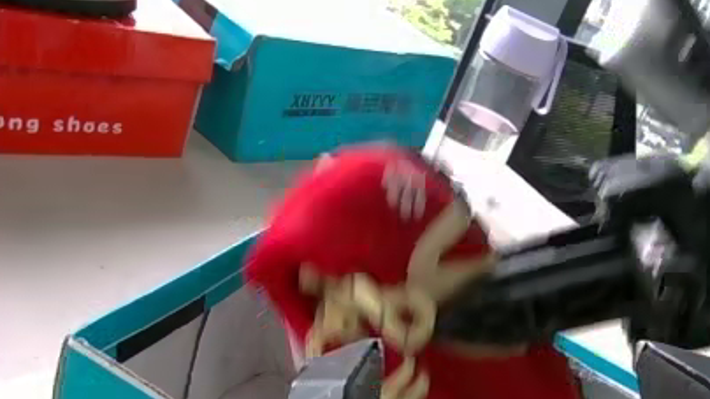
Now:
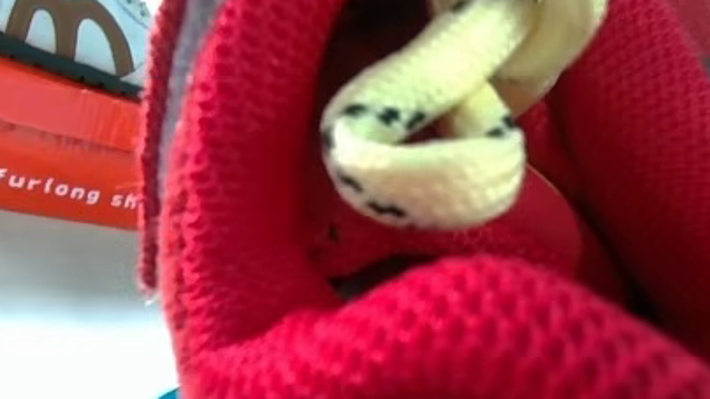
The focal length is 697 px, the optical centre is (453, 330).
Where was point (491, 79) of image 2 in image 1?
moved
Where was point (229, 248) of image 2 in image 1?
moved
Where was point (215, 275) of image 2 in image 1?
moved
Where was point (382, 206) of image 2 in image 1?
moved
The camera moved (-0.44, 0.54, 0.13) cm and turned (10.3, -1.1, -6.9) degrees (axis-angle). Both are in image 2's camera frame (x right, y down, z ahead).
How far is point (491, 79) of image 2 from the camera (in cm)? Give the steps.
Match in image 1: it moved, so can't triangulate
Depth by eye ≈ 5.8 cm
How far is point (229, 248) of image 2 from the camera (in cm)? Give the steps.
Match in image 1: it moved, so can't triangulate
Depth by eye ≈ 5.2 cm
